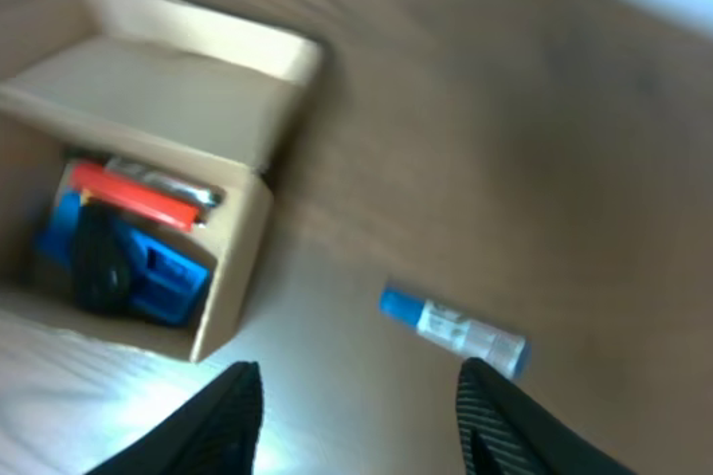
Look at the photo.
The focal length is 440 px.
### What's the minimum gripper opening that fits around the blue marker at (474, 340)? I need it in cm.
The blue marker at (474, 340) is roughly 3.4 cm across.

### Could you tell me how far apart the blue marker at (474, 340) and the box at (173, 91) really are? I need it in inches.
The vector from the blue marker at (474, 340) to the box at (173, 91) has a length of 13.0 in.

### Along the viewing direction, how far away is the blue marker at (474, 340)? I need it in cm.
The blue marker at (474, 340) sits 38.6 cm from the camera.

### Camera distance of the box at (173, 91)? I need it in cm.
From where the picture was taken, the box at (173, 91) is about 34.8 cm away.

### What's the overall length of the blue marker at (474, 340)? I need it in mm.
The physical length of the blue marker at (474, 340) comes to roughly 140 mm.

